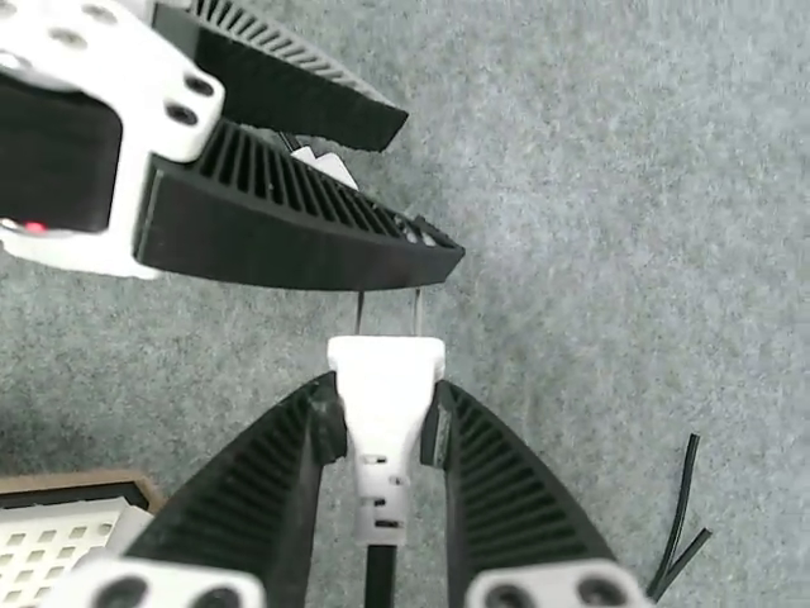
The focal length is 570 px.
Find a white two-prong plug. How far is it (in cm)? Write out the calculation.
Pixel: (386, 375)
Opposite edges: (386, 336), (386, 542)
Size in pixels = 542 - 336 = 206 px
Real size: about 4.7 cm
Depth = focal length * real size / size in pixels = 570 * 4.7 / 206 = 13.0 cm
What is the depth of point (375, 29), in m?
0.279
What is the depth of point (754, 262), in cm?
35.3
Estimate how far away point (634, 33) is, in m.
0.320
